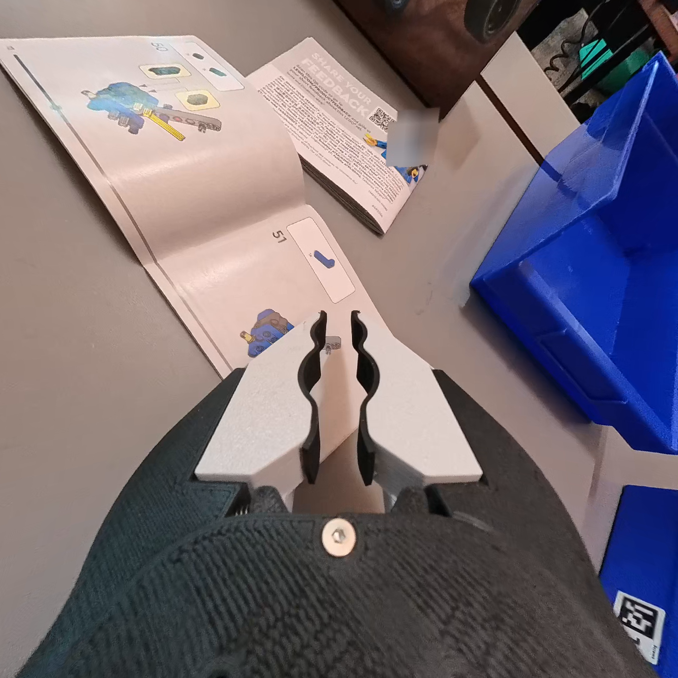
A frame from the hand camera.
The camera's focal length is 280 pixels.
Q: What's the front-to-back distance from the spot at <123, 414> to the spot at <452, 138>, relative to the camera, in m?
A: Approx. 0.149 m.
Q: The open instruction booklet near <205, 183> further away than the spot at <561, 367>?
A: No.
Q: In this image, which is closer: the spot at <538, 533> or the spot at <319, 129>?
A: The spot at <538, 533>.
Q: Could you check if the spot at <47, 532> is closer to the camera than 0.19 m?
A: Yes.
